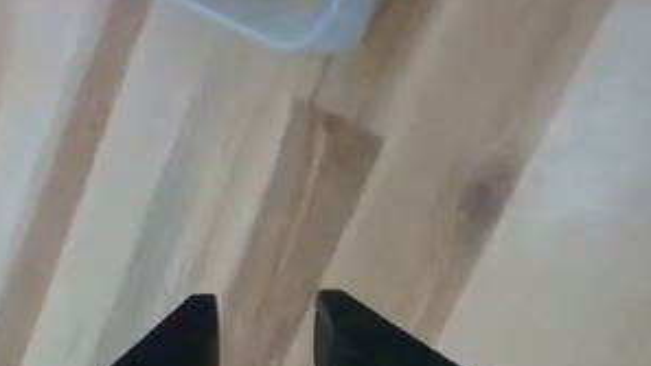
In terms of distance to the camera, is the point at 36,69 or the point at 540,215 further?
the point at 36,69

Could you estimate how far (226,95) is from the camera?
0.273 meters

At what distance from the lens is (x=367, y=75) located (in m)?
0.240

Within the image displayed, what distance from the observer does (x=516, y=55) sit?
8.43 inches

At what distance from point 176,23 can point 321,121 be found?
0.086m

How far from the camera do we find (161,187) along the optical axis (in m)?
0.287

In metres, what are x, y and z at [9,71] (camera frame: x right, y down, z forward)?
(-0.168, -0.060, 0.359)

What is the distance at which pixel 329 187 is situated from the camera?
24.3cm

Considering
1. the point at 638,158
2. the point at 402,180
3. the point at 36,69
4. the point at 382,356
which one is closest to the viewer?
the point at 382,356

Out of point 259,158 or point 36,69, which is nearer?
point 259,158

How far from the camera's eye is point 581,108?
7.99 inches

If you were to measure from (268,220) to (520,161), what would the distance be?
0.089m

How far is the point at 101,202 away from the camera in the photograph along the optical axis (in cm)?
30.8

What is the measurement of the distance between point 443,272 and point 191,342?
0.474ft

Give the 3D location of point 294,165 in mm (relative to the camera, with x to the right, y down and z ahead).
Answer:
(-12, -6, 252)

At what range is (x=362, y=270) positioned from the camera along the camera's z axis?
0.765ft

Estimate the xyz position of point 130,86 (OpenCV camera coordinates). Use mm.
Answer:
(-86, -42, 303)

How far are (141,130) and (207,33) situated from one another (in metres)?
0.051

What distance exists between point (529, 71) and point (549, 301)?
64 mm

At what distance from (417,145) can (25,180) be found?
0.214 meters

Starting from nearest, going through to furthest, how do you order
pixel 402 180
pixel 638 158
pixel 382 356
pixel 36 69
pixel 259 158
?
pixel 382 356 → pixel 638 158 → pixel 402 180 → pixel 259 158 → pixel 36 69

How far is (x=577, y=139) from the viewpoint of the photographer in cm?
20.3
